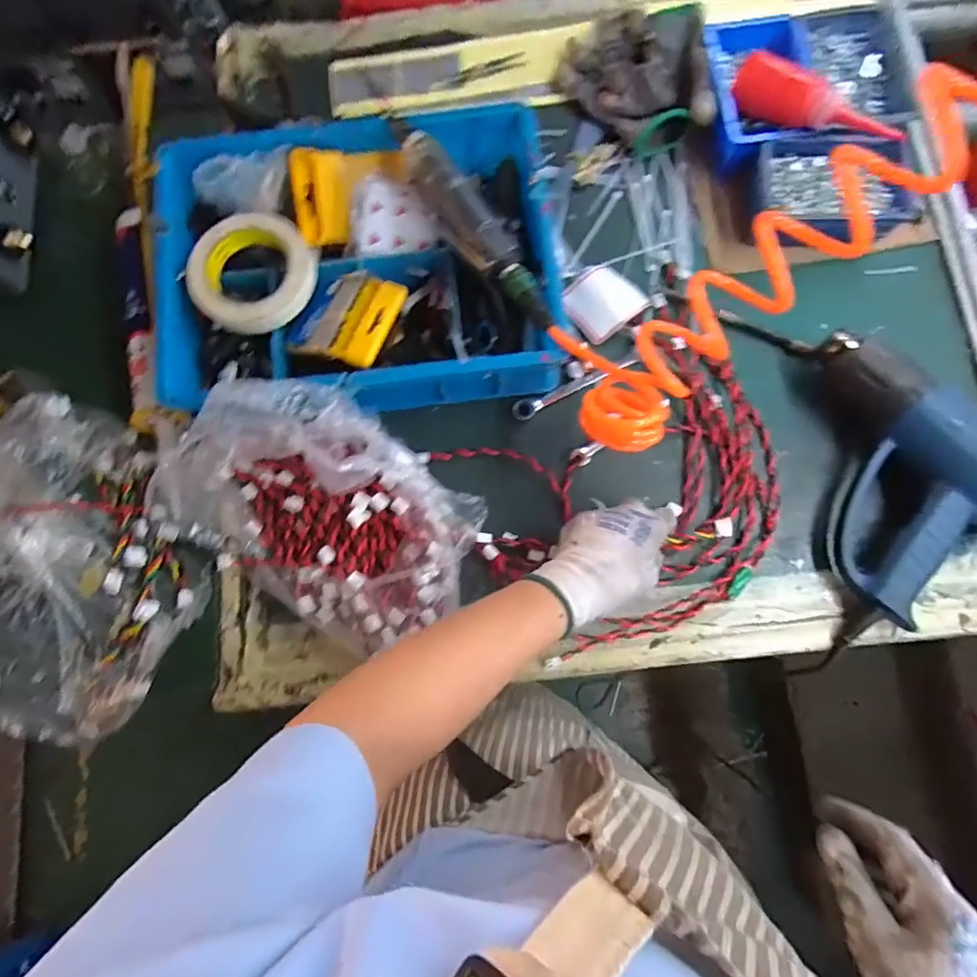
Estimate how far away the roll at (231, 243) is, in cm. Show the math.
Opposite edges: (184, 273), (318, 273)
Actual size ≈ 12.5 cm
Size in pixels = 318 − 184 = 134 px
Focal length ≈ 520 px
Distance = focal length × actual size ÷ size in pixels = 520 × 12.5 ÷ 134 = 48.5 cm
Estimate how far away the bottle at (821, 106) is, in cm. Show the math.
Opposite edges: (735, 76), (902, 139)
Actual size ≈ 17.8 cm
Size in pixels = √((902 − 735)² + (139 − 76)²) = 178 px
Distance = focal length × actual size ÷ size in pixels = 520 × 17.8 ÷ 178 = 52.0 cm
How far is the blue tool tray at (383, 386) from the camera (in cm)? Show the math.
Opposite edges: (152, 260), (558, 257)
Actual size ≈ 39.3 cm
Size in pixels = √((558 − 152)² + (260 − 257)²) = 406 px
Distance = focal length × actual size ÷ size in pixels = 520 × 39.3 ÷ 406 = 50.3 cm
